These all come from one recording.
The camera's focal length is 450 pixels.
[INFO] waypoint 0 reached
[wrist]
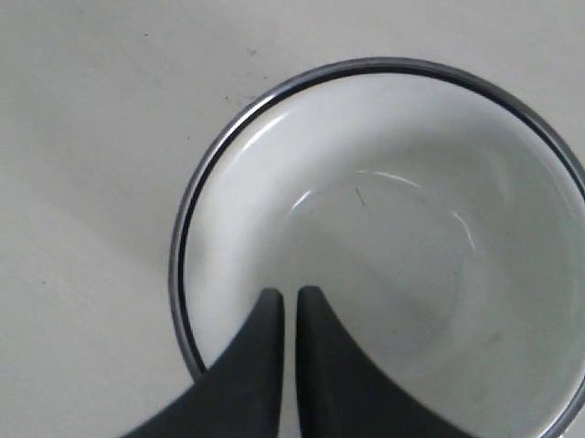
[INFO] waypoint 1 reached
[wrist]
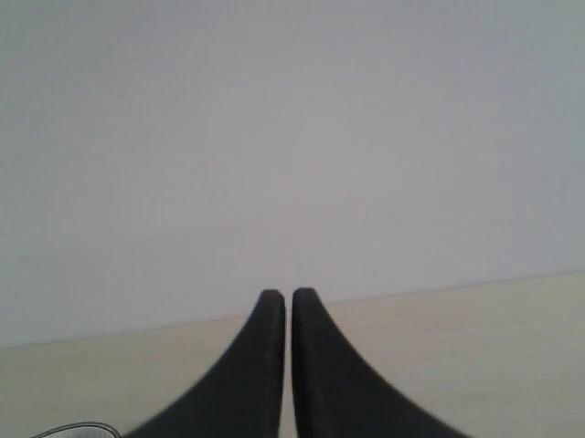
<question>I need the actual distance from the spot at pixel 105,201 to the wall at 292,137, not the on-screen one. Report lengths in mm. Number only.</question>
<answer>322</answer>
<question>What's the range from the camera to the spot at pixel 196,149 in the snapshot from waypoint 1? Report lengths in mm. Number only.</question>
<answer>691</answer>
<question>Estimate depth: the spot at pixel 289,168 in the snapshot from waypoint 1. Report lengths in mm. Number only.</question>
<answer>687</answer>
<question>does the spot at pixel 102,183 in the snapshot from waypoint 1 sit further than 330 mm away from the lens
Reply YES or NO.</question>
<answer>YES.</answer>
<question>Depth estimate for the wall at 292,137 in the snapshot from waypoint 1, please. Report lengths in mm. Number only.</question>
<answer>672</answer>
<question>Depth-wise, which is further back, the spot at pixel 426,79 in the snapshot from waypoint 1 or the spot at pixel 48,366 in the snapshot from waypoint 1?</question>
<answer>spot at pixel 48,366 in the snapshot from waypoint 1</answer>
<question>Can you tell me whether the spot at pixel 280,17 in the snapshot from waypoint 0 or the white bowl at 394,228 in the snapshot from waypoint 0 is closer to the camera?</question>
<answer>white bowl at 394,228 in the snapshot from waypoint 0</answer>
